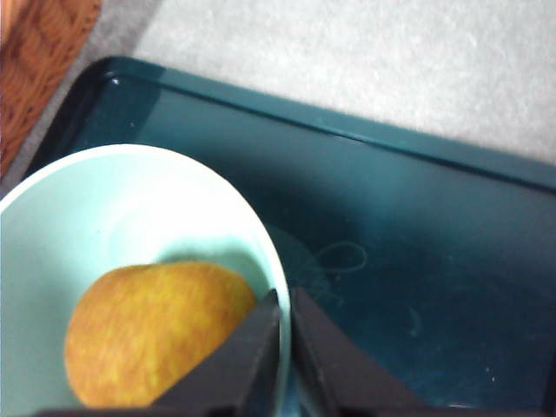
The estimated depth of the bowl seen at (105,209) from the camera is 16 centimeters.
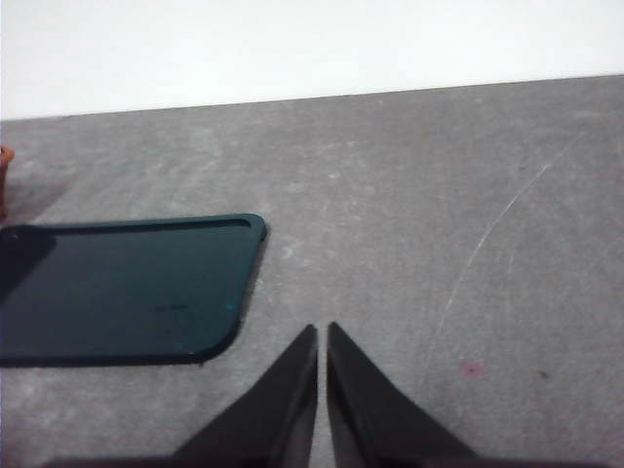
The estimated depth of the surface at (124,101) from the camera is 72 centimeters.
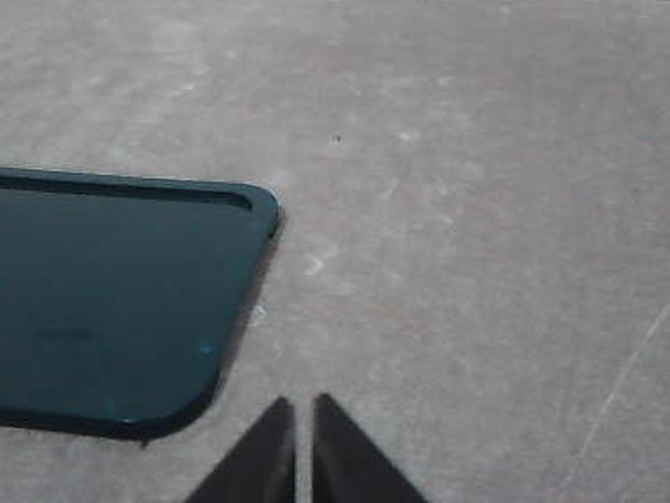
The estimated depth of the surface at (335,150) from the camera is 45 centimeters.
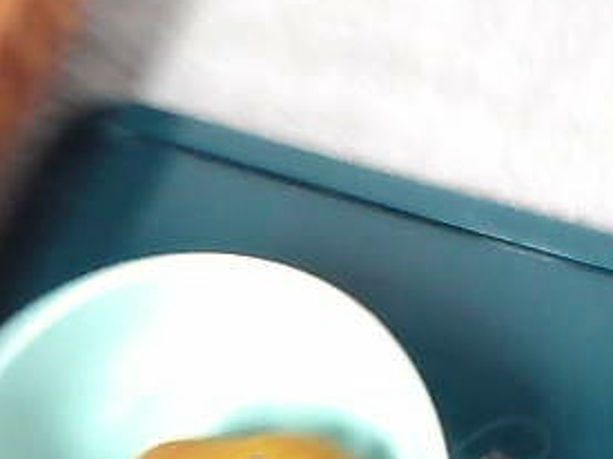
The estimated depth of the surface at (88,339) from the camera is 26 centimeters.
